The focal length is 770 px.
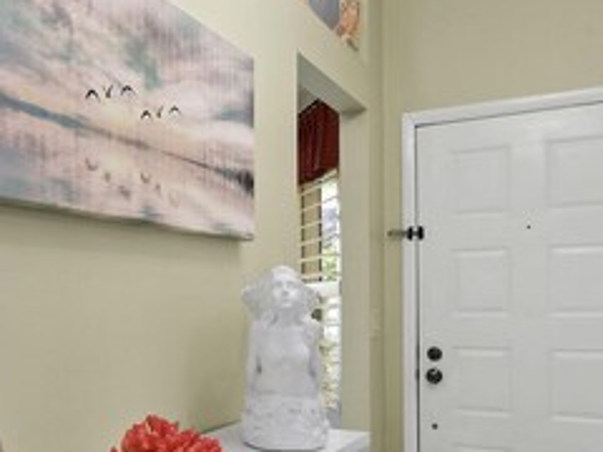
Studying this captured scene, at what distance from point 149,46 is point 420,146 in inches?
92.6

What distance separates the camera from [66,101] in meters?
1.27

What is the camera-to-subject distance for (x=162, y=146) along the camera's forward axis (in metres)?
1.59

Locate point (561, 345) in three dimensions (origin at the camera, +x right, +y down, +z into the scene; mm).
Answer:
(1020, 512, 3506)

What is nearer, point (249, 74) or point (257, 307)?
point (257, 307)

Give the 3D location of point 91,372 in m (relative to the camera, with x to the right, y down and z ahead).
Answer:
(-0.38, 0.27, 1.35)

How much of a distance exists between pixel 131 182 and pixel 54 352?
1.24 feet

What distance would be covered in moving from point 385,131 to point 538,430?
1458 millimetres

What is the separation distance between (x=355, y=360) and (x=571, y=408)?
0.86m

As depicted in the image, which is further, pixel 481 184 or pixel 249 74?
pixel 481 184

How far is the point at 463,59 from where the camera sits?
12.5 feet

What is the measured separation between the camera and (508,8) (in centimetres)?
377

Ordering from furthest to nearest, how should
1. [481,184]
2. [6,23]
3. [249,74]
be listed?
[481,184] > [249,74] > [6,23]

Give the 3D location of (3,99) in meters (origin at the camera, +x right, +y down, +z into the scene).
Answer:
(-0.44, -0.19, 1.12)

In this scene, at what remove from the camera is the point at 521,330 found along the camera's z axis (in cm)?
355

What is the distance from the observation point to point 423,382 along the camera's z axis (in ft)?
11.9

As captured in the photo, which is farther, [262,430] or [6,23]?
[262,430]

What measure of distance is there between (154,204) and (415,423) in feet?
7.91

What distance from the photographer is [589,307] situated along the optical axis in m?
3.49

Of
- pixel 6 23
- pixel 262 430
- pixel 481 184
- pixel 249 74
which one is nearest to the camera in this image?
pixel 6 23

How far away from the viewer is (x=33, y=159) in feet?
3.86

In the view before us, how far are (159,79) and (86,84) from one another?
0.90 ft

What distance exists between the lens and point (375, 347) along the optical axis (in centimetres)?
361
